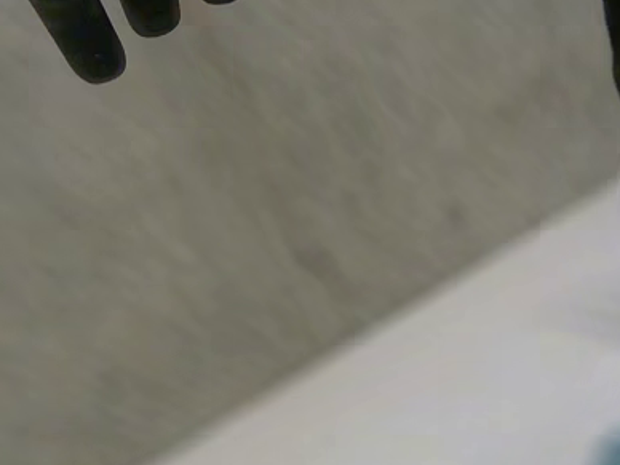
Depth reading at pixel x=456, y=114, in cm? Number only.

73.9

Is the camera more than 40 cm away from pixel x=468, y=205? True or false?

True.

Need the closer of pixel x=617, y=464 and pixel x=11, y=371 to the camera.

pixel x=617, y=464

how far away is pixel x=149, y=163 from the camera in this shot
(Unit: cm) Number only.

62.6

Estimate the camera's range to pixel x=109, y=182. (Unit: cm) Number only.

61.5

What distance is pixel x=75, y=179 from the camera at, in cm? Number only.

60.4

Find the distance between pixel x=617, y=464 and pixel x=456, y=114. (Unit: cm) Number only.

46.4

